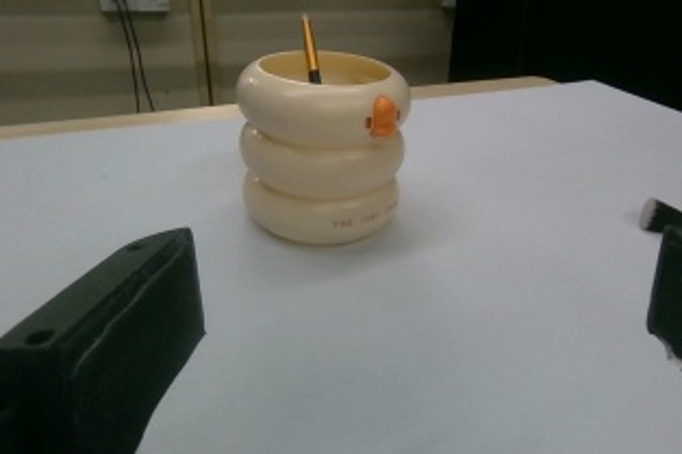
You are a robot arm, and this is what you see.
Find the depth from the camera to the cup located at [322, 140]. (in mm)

roughly 251 mm

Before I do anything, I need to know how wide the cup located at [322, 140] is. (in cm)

roughly 9.4 cm

